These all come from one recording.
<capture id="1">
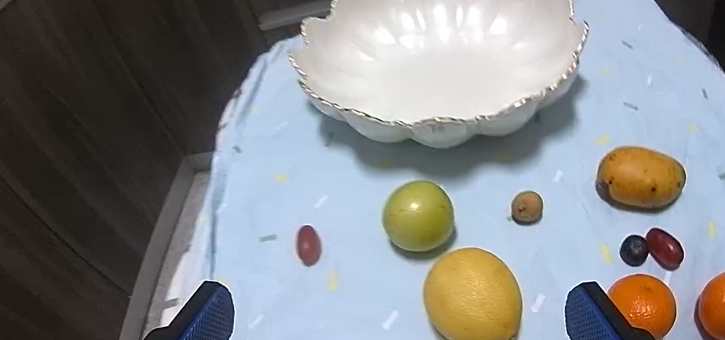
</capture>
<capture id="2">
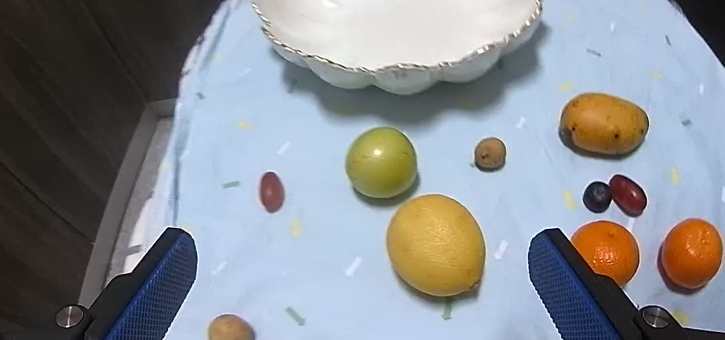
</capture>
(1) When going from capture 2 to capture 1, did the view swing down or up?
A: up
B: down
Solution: A
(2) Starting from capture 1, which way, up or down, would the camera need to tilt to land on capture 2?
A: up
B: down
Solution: B
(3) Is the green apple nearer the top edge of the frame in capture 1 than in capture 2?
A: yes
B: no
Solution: B
